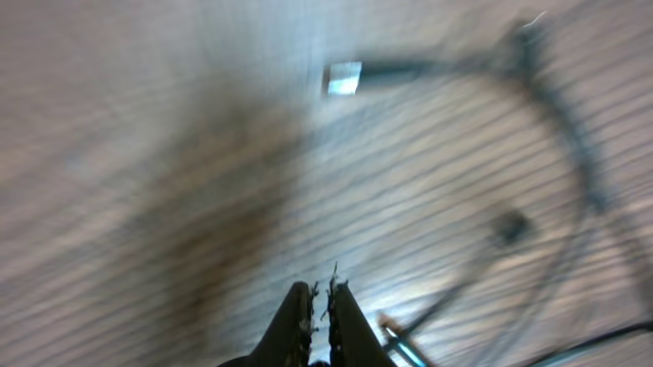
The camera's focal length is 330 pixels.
Q: Where along the depth axis is the spot at 139,76, counting from the camera? In cm, please.
A: approx. 14 centimetres
Q: quick q: the spot at 119,198 under 9 centimetres from the cam?
A: no
Q: What's the spatial distance between the spot at 139,76 and the spot at 119,198? In cm, please.
A: approx. 5 centimetres
Q: Which one's further back, the spot at 412,302 or the spot at 297,79?
A: the spot at 412,302
